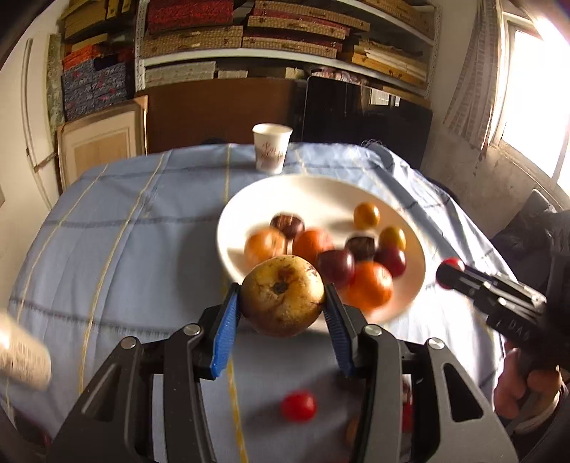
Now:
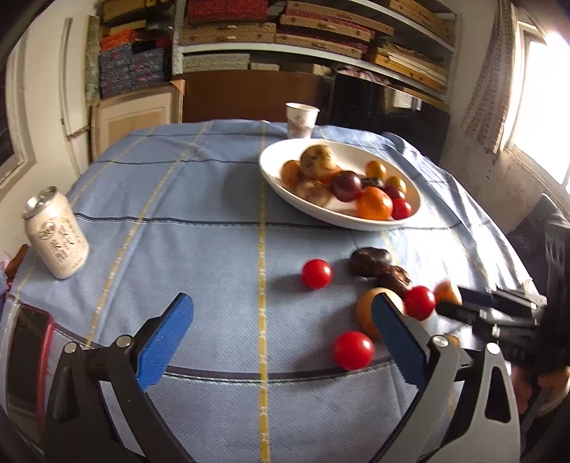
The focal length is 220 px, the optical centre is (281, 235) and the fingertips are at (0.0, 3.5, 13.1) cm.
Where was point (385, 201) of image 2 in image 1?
[384, 282]
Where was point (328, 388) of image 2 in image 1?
out of view
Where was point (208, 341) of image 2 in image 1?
out of view
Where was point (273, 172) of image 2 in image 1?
[235, 242]
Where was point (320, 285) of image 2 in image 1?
[304, 419]
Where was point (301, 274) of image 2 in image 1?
[282, 408]
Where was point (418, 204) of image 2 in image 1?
[423, 266]
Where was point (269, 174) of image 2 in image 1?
[229, 251]
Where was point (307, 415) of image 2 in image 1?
out of view
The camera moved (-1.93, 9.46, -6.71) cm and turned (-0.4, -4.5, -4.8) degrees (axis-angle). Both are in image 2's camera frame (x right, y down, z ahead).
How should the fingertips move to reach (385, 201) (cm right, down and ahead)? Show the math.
Same point in image 1: (384, 282)
Lens distortion: too large to triangulate
Depth by eye ≈ 24.2 cm
Right of the camera ≈ 12.5 cm
Down from the camera ≈ -4.1 cm
Offset = (right, down, depth) - fingertips = (12.5, -4.1, 24.2) - (0.0, 3.5, 13.1) = (12.5, -7.6, 11.1) cm
Between the fingers? no
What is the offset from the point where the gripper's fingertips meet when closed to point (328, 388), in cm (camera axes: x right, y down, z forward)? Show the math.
Same point in image 1: out of view, so can't triangulate
Depth by eye ≈ 13.1 cm
Right of the camera ≈ 3.4 cm
Down from the camera ≈ 11.3 cm
Offset = (right, down, depth) - fingertips = (3.4, 11.3, 13.1) - (0.0, 3.5, 13.1) = (3.4, 7.8, 0.0) cm
Between the fingers? no
